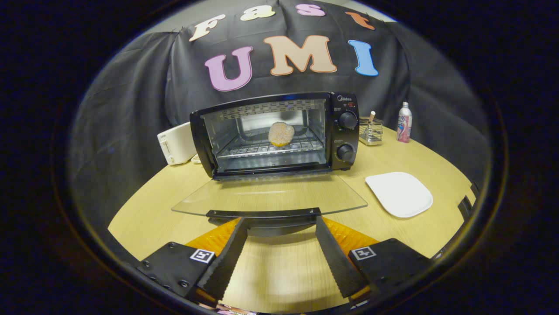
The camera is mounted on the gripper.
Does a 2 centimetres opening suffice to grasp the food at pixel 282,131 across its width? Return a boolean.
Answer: False
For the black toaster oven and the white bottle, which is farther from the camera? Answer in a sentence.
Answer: Of the black toaster oven and the white bottle, the one with the larger depth is the white bottle.
